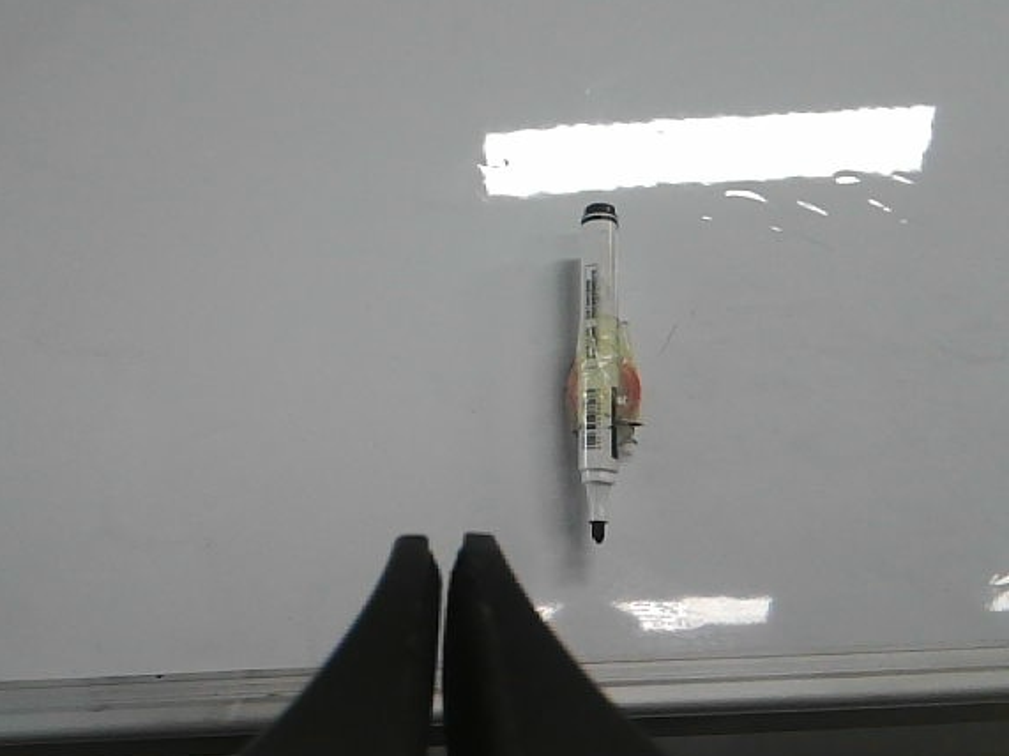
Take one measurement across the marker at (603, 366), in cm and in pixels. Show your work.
Actual span ≈ 13.5 cm
Endpoints: (603, 204), (603, 537)
Apparent span = 537 − 204 = 333 px
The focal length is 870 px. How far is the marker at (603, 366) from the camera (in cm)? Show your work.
Distance = focal length × actual span / apparent span = 870 × 13.5 / 333 = 35.3 cm
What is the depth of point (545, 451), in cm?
34.7
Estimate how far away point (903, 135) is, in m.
0.40
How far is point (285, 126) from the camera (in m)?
0.40
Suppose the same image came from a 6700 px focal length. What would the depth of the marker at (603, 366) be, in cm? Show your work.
Distance = focal length × actual span / apparent span = 6700 × 13.5 / 333 = 271.6 cm
